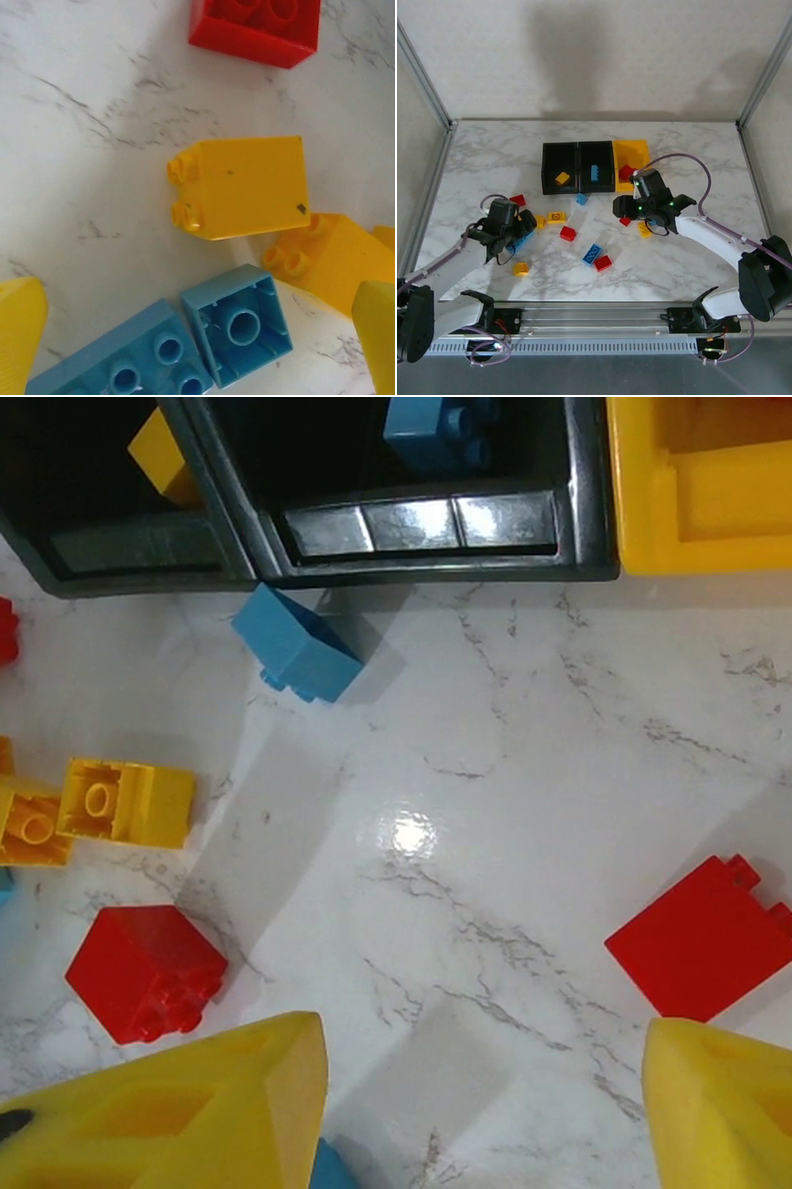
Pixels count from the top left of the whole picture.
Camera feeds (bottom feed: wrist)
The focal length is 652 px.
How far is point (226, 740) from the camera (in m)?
0.260
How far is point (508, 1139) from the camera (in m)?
0.196
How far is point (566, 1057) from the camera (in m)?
0.192
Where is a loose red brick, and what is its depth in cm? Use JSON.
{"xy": [705, 935], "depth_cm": 16.6}
